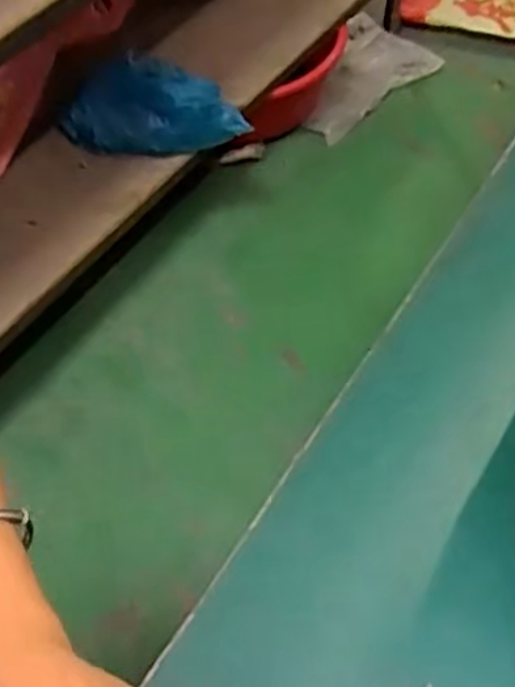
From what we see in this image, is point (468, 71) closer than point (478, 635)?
No

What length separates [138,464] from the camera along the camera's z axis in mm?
1148

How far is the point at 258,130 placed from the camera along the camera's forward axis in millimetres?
1396

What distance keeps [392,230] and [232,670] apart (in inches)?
44.99

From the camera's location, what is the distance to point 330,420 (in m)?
0.391

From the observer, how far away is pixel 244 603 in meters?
0.344

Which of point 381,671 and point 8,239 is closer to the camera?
point 381,671

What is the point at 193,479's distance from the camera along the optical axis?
114.0 cm

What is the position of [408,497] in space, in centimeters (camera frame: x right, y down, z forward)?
(7.3, 7.4, 37.6)

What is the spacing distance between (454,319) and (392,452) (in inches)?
3.40

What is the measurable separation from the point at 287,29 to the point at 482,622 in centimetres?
121.6

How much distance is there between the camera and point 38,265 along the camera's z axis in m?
1.123

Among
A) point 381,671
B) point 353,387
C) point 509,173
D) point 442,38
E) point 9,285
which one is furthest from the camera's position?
point 442,38

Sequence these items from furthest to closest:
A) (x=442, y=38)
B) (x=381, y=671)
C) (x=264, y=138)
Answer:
(x=442, y=38) > (x=264, y=138) > (x=381, y=671)

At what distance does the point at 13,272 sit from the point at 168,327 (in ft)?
0.942

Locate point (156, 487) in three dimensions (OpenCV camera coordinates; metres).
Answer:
(-0.150, 0.213, 1.128)

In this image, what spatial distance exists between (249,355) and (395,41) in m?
0.769

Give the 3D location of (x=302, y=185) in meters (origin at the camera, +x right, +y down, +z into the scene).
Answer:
(0.083, -0.297, 1.438)

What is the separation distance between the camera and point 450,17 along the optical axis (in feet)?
5.188

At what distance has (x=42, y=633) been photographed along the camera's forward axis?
11.85 inches

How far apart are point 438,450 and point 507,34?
1408mm

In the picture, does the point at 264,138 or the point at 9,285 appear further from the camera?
the point at 264,138

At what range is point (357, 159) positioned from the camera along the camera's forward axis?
1438mm
